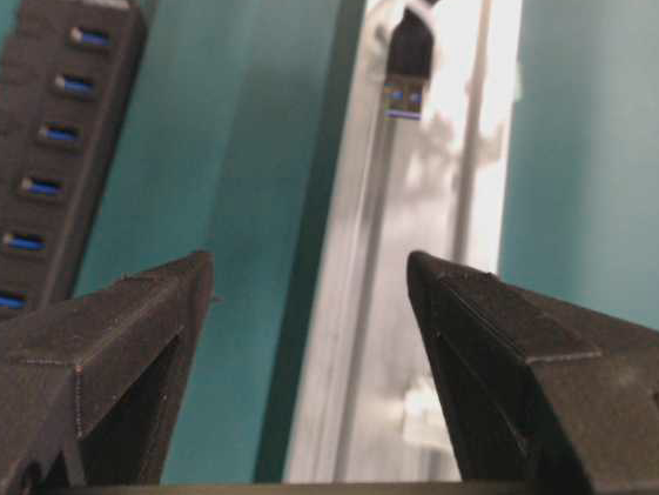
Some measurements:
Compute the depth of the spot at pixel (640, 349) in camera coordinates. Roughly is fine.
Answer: 4 in.
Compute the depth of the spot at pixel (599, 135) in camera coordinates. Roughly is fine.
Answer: 12 in.
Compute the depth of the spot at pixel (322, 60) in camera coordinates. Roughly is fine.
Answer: 12 in.
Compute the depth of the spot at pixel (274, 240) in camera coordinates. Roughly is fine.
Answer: 11 in.
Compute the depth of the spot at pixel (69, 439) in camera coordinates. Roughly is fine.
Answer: 3 in.
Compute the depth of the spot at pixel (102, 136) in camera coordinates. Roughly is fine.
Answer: 11 in.
